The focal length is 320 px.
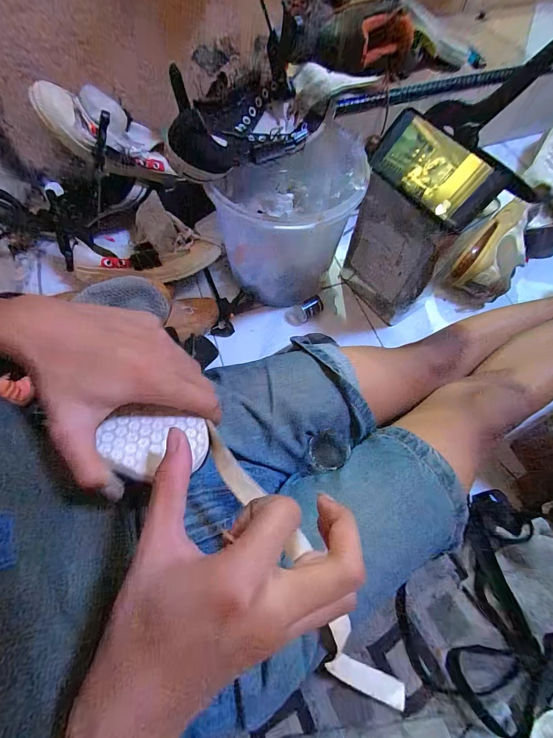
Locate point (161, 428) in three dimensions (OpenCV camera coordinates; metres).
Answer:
(-0.085, 0.044, 0.235)

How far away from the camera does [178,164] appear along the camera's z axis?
40.2 cm

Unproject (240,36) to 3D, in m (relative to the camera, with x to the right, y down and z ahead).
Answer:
(-0.065, -0.606, 0.580)

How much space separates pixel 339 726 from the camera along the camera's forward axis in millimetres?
348

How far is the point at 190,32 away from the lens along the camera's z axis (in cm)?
62.2

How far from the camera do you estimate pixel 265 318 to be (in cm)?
62.6

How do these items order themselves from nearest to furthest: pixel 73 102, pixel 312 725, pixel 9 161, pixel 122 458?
1. pixel 122 458
2. pixel 312 725
3. pixel 73 102
4. pixel 9 161

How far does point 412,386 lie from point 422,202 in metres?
0.249

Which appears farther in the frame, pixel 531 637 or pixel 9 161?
pixel 9 161

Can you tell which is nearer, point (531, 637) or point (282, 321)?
point (531, 637)

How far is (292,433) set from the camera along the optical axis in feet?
1.236

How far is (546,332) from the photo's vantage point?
0.496 meters

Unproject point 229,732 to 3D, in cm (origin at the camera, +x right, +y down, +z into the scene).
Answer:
(-5.2, 40.1, 35.0)

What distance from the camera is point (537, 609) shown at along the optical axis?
38.6cm

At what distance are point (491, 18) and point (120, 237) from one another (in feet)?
3.582

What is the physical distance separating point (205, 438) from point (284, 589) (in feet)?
0.386

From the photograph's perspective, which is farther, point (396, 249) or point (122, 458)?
point (396, 249)

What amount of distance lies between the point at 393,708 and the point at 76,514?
0.405 metres

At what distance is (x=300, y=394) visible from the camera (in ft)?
1.265

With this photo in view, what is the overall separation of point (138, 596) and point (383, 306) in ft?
1.900

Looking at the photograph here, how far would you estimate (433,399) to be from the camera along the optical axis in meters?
0.444

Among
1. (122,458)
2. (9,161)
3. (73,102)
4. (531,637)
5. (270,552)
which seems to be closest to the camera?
(270,552)
